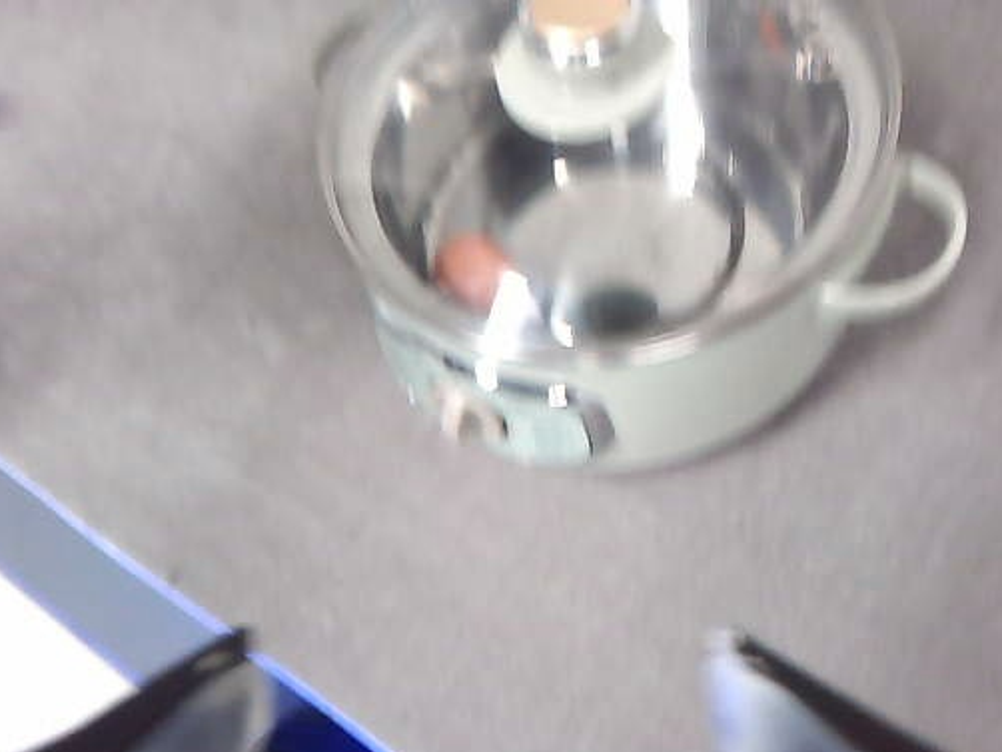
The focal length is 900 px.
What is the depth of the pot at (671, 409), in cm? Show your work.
Physical span ≈ 24.8 cm
Edge pixels: (340, 237), (963, 237)
Span in the image = 963 − 340 = 623 px
Distance = focal length × physical span / span in the image = 900 × 24.8 / 623 = 35.8 cm
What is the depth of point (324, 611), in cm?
47.0
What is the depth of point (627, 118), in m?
0.344
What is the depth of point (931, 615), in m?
0.418
